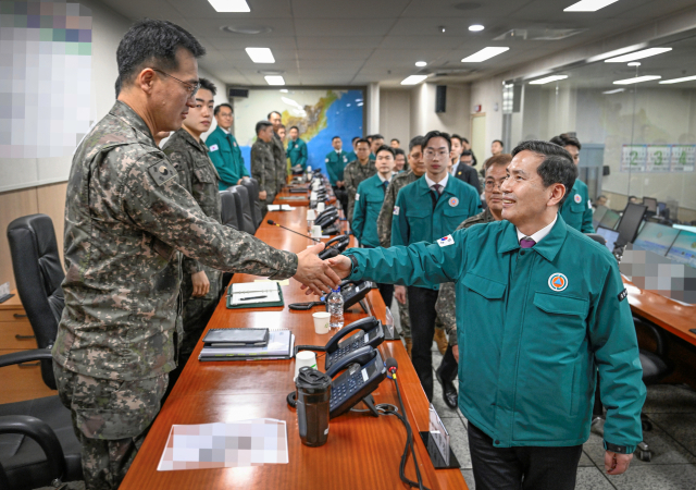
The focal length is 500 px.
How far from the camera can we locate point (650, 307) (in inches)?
117

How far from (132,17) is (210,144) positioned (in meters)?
2.09

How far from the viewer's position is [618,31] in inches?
272

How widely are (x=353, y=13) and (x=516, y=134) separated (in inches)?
228

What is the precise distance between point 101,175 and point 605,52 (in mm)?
7971

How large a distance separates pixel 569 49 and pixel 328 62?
4.40 m

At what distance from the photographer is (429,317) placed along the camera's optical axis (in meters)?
2.92

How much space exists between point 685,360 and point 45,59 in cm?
512

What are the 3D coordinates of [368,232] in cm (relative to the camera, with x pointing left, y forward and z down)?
(-19, 466, -12)

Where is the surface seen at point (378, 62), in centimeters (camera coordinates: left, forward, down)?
(-62, 993, -363)

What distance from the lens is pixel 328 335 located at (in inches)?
81.8

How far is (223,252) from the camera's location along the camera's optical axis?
1.52m

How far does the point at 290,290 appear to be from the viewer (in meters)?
2.80

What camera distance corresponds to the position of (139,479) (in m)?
1.18

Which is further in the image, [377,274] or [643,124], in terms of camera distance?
[643,124]

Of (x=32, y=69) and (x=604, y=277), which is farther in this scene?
(x=32, y=69)

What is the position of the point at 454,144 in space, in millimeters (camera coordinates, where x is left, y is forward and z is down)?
(-1523, 7152, -1445)

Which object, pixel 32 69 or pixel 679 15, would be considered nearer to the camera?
pixel 32 69

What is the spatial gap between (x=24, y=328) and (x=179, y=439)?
224 centimetres

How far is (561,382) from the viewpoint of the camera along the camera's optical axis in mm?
1419

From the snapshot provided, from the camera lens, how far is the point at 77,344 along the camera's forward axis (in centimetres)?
142

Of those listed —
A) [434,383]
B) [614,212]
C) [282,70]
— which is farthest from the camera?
[282,70]

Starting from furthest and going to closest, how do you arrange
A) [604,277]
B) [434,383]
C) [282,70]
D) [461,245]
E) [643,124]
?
[282,70], [643,124], [434,383], [461,245], [604,277]
